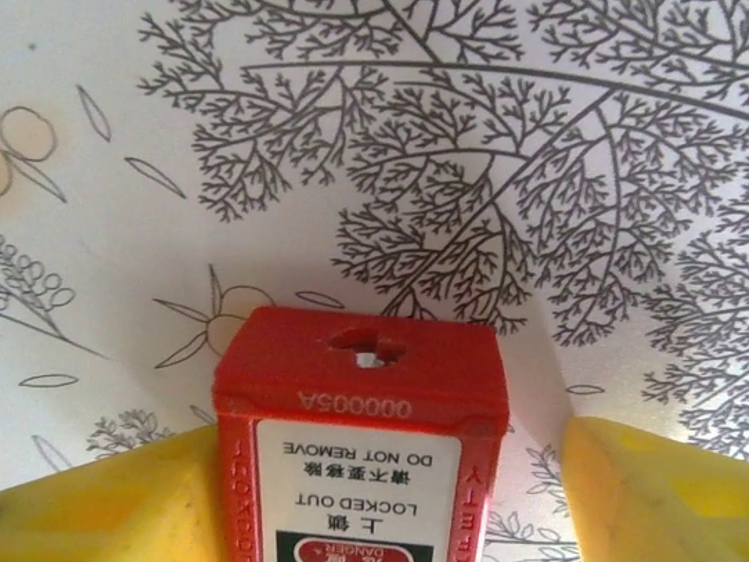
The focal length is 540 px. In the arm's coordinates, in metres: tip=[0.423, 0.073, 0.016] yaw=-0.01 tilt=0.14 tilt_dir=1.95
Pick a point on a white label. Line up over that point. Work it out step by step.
White label: pixel (357, 499)
Where the gripper would land: (405, 447)
Error right in the picture ≈ -0.006 m
Error up in the picture ≈ 0.006 m (measured in the arm's xy plane; from this camera angle, the point appears below the landing spot)
Picture right, in the arm's axes = (cos(yaw), sin(yaw)) = (cos(-0.01), sin(-0.01)) = (1.000, -0.010)
Picture up, in the arm's axes = (-sin(yaw), cos(yaw)) = (0.010, 1.000)
Move = error right * picture right + error up * picture up = -0.006 * (1.000, -0.010) + 0.006 * (0.010, 1.000) = (-0.006, 0.006) m
New position = tip + move = (0.423, 0.073) + (-0.006, 0.006) = (0.417, 0.079) m
Length of the move = sqrt((-0.006)^2 + 0.006^2) = 0.008 m
Lined up before the move (within 0.02 m)? 0.008 < 0.02, so yes
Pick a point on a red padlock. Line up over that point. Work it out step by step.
Red padlock: pixel (364, 422)
Where the gripper would land: (405, 447)
Error right in the picture ≈ -0.004 m
Error up in the picture ≈ 0.019 m
Picture right, in the arm's axes = (cos(yaw), sin(yaw)) = (cos(-0.01), sin(-0.01)) = (1.000, -0.010)
Picture up, in the arm's axes = (-sin(yaw), cos(yaw)) = (0.010, 1.000)
Move = error right * picture right + error up * picture up = -0.004 * (1.000, -0.010) + 0.019 * (0.010, 1.000) = (-0.004, 0.019) m
New position = tip + move = (0.423, 0.073) + (-0.004, 0.019) = (0.419, 0.092) m
Length of the move = sqrt((-0.004)^2 + 0.019^2) = 0.019 m
Lined up before the move (within 0.02 m)? 0.019 < 0.02, so yes
